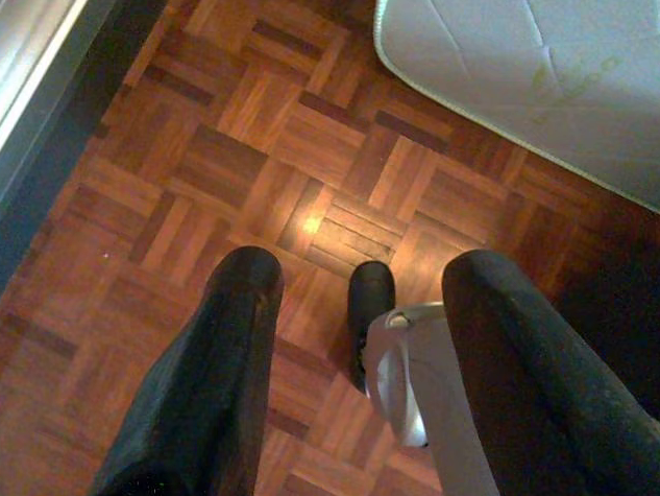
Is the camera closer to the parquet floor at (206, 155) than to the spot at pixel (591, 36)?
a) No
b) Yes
a
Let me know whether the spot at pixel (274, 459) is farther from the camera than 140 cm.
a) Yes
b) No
b
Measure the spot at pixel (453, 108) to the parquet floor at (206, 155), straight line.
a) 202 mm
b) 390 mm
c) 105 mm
b
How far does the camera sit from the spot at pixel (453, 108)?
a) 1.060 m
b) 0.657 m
b
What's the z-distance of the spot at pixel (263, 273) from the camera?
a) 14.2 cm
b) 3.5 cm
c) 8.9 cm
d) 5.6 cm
c
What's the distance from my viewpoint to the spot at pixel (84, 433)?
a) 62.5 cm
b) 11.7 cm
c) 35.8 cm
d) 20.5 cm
a
